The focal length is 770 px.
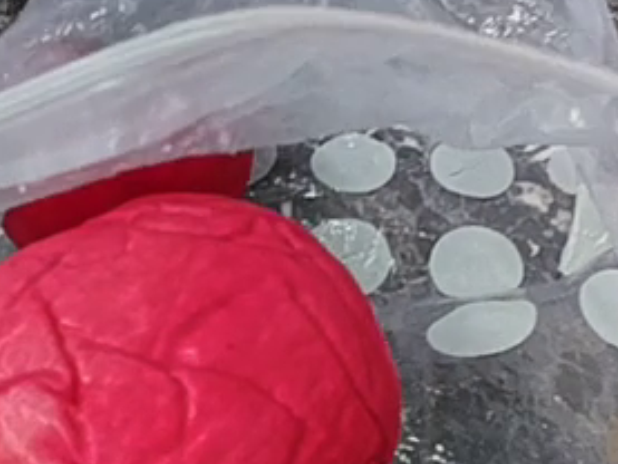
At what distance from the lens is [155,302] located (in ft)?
0.285

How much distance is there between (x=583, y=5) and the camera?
30.9cm

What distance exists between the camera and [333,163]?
264mm

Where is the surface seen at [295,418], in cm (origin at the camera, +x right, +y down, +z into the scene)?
(-0.1, 2.1, 8.6)

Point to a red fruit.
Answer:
(152, 451)

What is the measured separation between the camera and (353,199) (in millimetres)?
253

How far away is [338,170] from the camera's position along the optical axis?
26.2 cm

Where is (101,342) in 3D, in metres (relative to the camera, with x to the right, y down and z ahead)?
(-0.023, 0.012, 0.082)

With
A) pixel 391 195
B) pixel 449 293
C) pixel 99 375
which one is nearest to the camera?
pixel 99 375

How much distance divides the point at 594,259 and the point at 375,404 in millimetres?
157

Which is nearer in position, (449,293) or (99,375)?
(99,375)

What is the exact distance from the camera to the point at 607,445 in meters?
0.188

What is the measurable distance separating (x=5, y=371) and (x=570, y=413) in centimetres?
16.1

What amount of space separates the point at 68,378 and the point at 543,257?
0.599 ft

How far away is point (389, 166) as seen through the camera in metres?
0.262

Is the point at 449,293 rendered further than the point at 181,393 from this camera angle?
Yes

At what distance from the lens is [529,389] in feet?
0.666
